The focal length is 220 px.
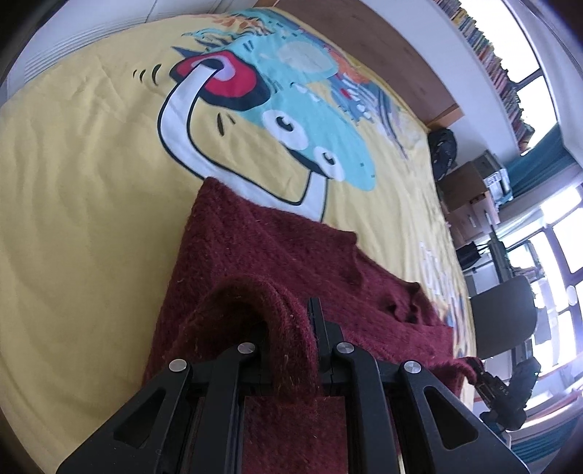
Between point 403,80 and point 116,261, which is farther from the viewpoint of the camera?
point 403,80

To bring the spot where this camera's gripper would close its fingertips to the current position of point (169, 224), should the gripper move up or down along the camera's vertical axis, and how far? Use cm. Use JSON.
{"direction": "up", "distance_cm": 5.1}

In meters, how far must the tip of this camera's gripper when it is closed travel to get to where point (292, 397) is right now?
0.069

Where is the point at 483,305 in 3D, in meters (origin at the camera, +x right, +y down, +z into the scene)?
(1.101, 0.350, 0.936)

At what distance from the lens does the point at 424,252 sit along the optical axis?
1.655 feet

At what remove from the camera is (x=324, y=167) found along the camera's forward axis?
0.350m

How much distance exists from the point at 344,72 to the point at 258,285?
3.787 ft

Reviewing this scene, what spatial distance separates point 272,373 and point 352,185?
0.376 meters

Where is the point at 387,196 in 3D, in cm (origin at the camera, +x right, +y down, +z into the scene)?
(21.2, -11.0, 48.0)

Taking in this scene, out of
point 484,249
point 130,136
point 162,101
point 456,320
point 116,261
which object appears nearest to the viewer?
point 116,261

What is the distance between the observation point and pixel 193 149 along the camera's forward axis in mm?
207

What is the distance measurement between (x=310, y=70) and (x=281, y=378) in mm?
835

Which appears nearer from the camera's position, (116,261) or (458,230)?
(116,261)

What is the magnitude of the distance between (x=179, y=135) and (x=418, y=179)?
89.7 cm

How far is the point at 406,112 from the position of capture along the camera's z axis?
1.120 metres

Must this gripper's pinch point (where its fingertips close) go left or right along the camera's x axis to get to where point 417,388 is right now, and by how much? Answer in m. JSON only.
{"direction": "right", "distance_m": 0.039}

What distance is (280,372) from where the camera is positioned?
0.224ft

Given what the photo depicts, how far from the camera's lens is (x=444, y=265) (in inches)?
23.53

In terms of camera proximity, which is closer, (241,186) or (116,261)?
(116,261)

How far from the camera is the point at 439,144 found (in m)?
1.247

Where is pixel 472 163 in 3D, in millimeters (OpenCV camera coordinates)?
(1564, -711, 1429)

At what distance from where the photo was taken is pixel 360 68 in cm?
97.1

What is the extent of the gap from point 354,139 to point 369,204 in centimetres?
22.1

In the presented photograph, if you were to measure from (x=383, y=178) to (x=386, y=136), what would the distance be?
1.356 feet

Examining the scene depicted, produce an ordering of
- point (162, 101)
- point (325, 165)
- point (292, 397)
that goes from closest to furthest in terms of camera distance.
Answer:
point (292, 397)
point (162, 101)
point (325, 165)

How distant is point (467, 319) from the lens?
610 mm

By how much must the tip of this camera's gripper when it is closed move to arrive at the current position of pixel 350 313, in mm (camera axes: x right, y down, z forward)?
(52, 28, 68)
